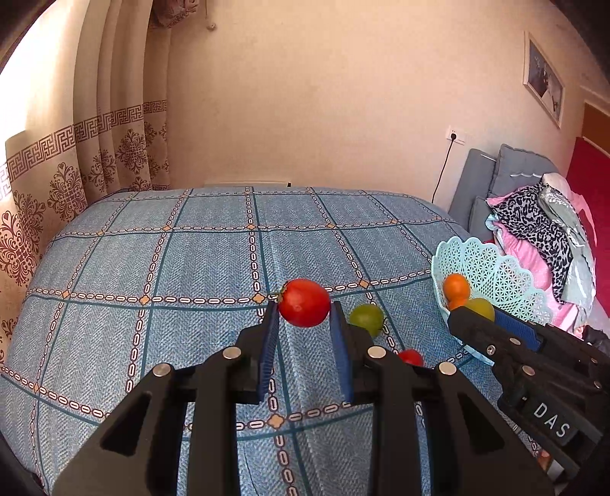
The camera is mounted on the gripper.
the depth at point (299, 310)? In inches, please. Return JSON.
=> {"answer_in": 4.4}
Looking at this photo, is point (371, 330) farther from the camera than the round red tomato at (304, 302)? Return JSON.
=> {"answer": true}
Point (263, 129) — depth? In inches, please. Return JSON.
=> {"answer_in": 37.0}
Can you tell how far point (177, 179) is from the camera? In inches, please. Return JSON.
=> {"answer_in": 38.8}
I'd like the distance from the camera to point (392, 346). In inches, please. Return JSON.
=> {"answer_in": 8.4}
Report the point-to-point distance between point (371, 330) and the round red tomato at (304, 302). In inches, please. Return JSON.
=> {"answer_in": 4.9}
